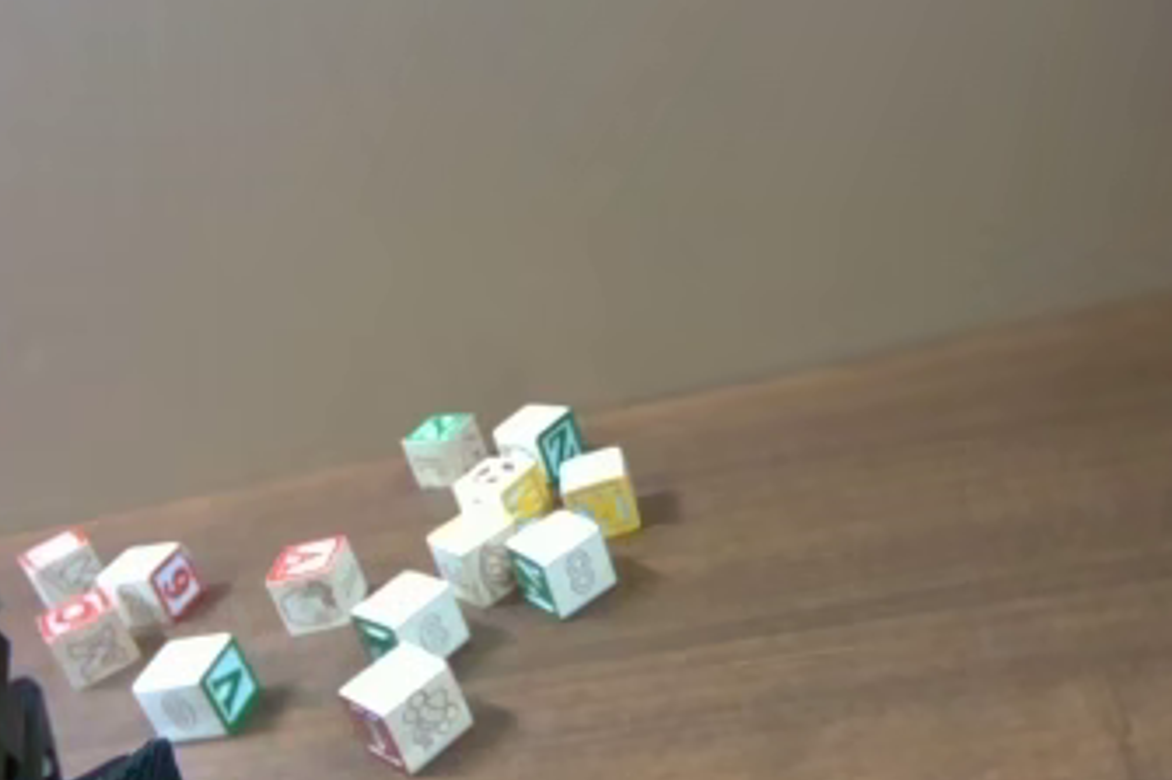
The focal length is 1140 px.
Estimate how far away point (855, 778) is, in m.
0.35
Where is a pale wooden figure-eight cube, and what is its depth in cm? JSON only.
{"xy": [404, 694], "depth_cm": 39.6}
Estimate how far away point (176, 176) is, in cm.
60.1
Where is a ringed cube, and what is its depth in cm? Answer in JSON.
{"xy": [194, 683], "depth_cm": 43.7}
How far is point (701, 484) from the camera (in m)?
0.54
